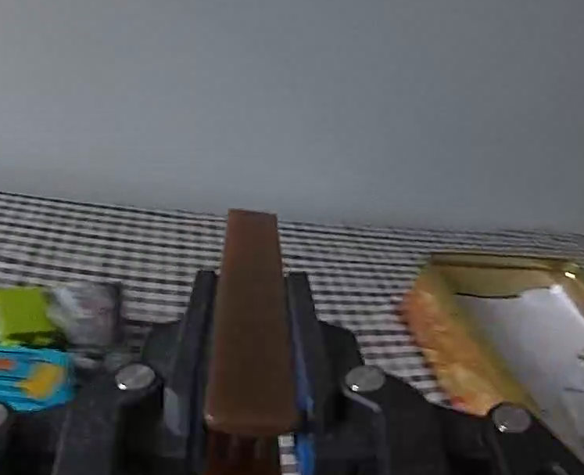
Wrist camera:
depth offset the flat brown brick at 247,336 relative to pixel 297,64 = -32.5 centimeters
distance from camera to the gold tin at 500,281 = 43.2 centimeters
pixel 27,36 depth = 33.5 centimeters
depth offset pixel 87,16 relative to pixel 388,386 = 26.1 centimeters
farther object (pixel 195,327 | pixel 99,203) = Pixel 99,203
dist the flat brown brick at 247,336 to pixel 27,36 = 37.0 centimeters
